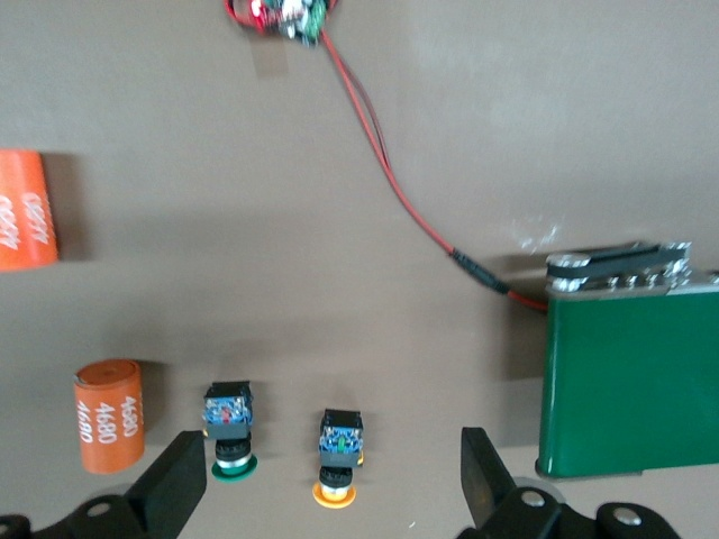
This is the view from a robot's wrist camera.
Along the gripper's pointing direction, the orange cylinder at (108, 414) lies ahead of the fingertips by 16.4 cm.
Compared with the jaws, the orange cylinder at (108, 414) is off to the left.
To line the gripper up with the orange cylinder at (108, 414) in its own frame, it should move 18.7 cm left and 6.1 cm down.
